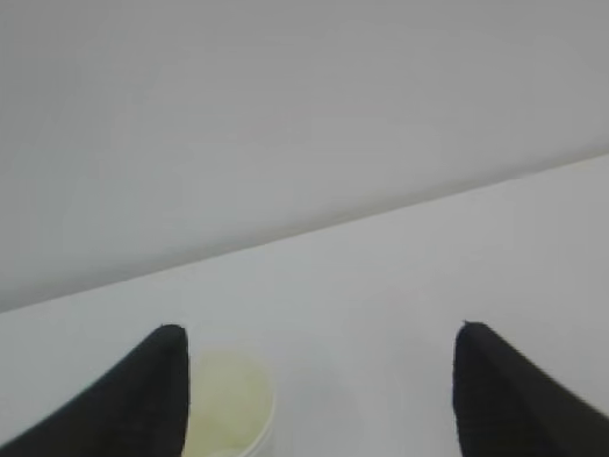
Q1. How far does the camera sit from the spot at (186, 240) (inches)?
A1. 19.9

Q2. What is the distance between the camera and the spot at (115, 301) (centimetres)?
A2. 47.2

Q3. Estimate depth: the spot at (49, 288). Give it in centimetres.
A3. 49.4

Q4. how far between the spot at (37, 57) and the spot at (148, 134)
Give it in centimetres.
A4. 8.9

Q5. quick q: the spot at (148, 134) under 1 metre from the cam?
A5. Yep.

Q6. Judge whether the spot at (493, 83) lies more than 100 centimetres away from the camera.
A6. Nope.

